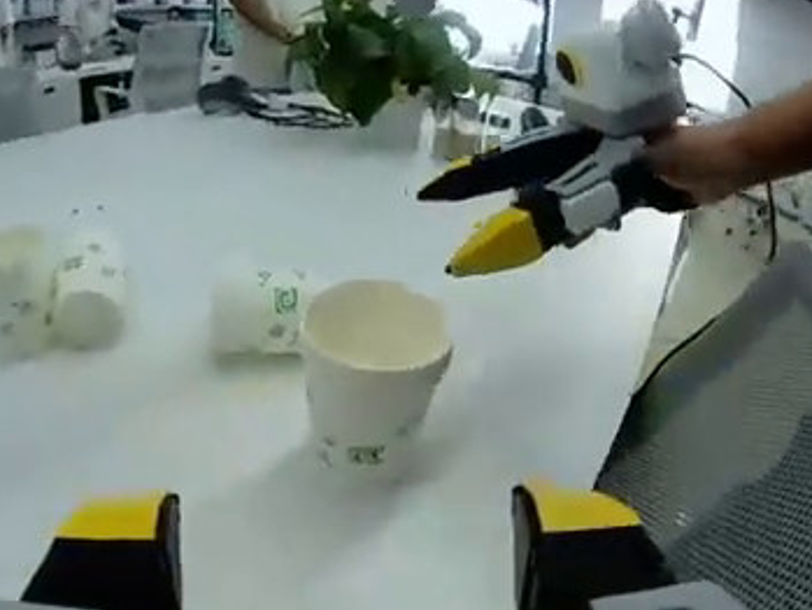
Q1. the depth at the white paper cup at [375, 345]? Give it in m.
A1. 0.251 meters

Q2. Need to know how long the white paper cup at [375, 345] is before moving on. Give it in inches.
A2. 3.9 inches

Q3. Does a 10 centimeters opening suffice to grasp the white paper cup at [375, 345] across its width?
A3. yes

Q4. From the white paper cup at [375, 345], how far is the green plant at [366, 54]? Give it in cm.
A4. 66.8 centimeters

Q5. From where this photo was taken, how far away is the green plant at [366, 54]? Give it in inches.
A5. 30.9 inches

